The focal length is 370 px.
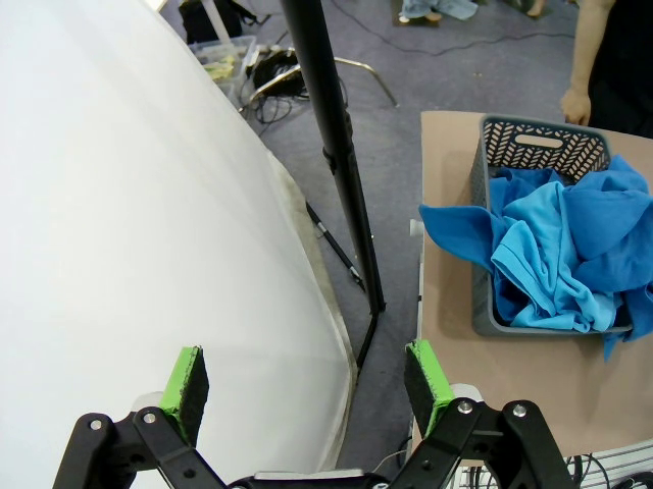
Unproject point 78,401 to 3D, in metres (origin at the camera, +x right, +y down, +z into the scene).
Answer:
(-0.170, 0.107, 0.199)

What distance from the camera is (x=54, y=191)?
22.5cm

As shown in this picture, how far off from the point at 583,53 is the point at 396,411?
1.285 meters

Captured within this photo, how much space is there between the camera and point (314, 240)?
1.509 meters

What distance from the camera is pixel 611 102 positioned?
66.1cm

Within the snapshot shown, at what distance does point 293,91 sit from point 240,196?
3.998 ft

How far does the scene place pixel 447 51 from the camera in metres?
1.800

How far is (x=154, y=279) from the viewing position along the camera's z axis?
335mm

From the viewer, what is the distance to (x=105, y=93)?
339 millimetres

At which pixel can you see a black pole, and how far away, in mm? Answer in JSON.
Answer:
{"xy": [332, 153], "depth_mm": 341}

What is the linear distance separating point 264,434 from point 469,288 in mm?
392

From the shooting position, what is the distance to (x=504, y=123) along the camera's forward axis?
0.476 meters

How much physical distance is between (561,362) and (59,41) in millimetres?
764

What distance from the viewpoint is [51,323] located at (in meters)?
0.196

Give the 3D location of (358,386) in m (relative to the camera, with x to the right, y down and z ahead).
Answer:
(0.126, 0.524, 1.317)

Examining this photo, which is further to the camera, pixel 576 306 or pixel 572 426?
pixel 572 426

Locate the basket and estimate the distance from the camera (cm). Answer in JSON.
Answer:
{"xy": [541, 153], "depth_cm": 51.4}

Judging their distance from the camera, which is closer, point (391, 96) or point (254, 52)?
point (391, 96)

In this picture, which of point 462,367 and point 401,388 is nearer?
point 462,367
